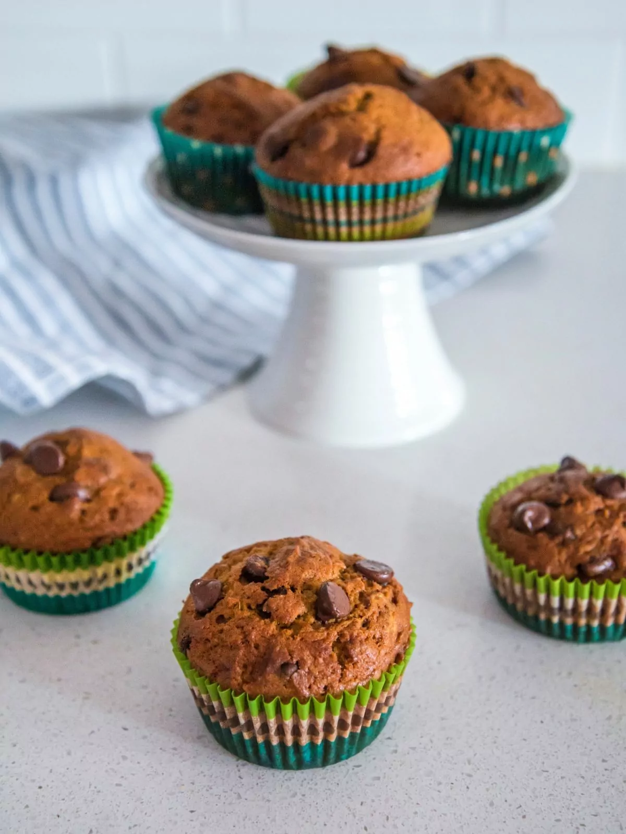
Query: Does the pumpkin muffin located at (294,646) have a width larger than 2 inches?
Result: Yep.
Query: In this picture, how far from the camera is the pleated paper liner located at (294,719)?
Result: 17.6 inches.
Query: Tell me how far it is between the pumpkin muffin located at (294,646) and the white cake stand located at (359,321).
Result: 8.4 inches.
